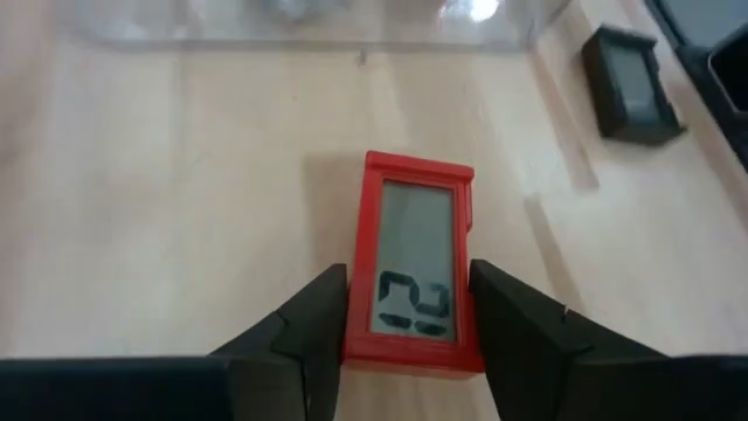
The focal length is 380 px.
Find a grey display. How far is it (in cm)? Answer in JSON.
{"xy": [414, 285], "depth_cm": 10.0}
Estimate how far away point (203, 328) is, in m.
0.117
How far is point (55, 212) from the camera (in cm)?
12.1
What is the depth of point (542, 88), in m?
0.197
